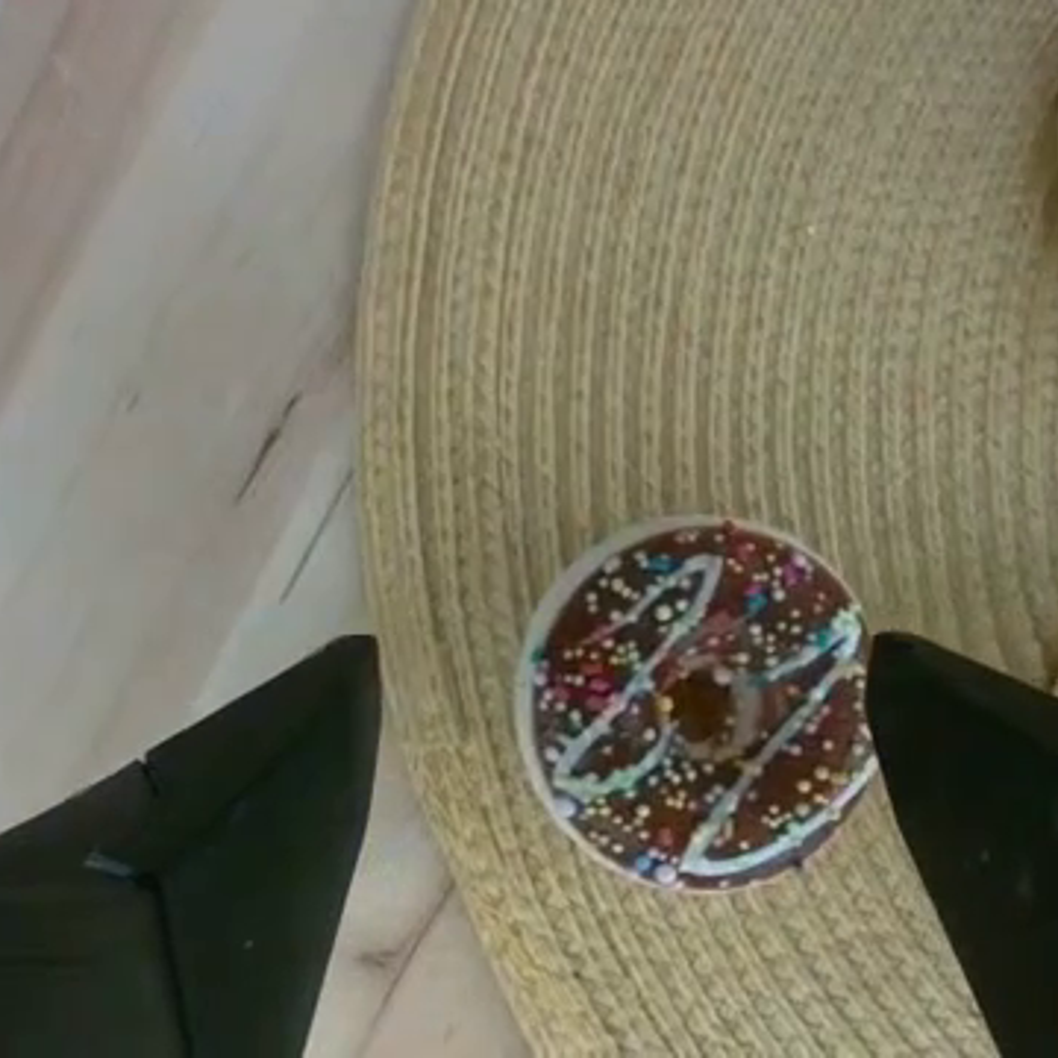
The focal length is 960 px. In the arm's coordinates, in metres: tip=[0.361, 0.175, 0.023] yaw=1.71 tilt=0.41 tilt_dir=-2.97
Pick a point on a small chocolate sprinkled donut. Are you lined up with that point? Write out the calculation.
Small chocolate sprinkled donut: pixel (700, 745)
Spot straight below the gripper: (646, 681)
Error right in the picture ≈ 0.007 m
Error up in the picture ≈ -0.008 m
Picture right, in the arm's axes = (cos(yaw), sin(yaw)) = (cos(1.71), sin(1.71)) = (-0.139, 0.990)
Picture up, in the arm's axes = (-sin(yaw), cos(yaw)) = (-0.990, -0.139)
Move = error right × picture right + error up × picture up = 0.007 × (-0.139, 0.990) + (-0.008) × (-0.990, -0.139) = (0.007, 0.008) m
New position = tip + move = (0.361, 0.175) + (0.007, 0.008) = (0.368, 0.183) m
Length of the move = √(0.007² + 0.008²) = 0.011 m
Lined up (within 0.02 m)? 0.011 < 0.02, so yes
